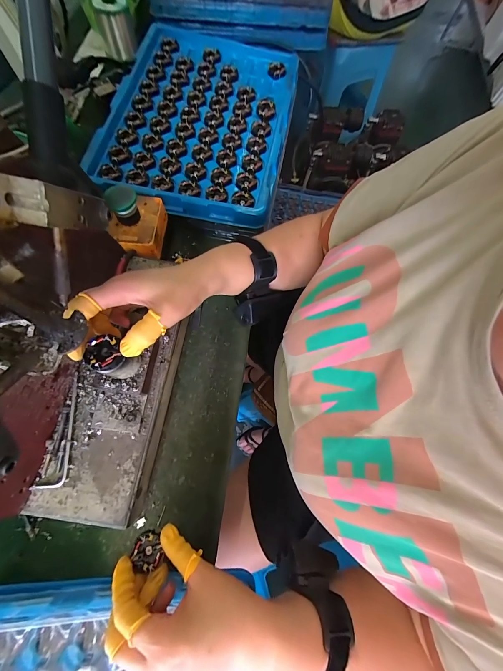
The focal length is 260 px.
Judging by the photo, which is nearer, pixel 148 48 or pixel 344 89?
pixel 148 48

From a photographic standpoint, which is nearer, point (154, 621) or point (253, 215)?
point (154, 621)

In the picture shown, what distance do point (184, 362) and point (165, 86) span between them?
47.5 centimetres

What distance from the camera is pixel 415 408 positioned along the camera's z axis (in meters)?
0.191

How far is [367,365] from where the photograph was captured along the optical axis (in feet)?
0.750

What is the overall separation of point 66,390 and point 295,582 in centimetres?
31.2

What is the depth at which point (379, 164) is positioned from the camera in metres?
0.813

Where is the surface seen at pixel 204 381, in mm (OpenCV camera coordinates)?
(-62, 61, 351)

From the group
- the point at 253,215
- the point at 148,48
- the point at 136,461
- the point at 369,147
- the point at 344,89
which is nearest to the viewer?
the point at 136,461

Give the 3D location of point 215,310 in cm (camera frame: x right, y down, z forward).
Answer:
(-5.2, -3.6, 37.9)

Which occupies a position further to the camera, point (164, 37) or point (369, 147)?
point (369, 147)

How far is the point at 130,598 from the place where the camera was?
0.215 m

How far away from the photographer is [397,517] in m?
0.188

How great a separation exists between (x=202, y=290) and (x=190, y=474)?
0.219 metres

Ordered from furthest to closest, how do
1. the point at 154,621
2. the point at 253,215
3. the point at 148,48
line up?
the point at 148,48
the point at 253,215
the point at 154,621

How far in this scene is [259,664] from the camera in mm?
210

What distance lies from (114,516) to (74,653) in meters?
0.127

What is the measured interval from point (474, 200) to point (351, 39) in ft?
4.748

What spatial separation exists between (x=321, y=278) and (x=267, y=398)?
1.343ft

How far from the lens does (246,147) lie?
415 mm

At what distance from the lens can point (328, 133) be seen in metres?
0.824

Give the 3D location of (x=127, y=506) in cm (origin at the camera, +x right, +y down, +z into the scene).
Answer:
(-12.2, 16.9, 26.0)

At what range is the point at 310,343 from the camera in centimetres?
27.0
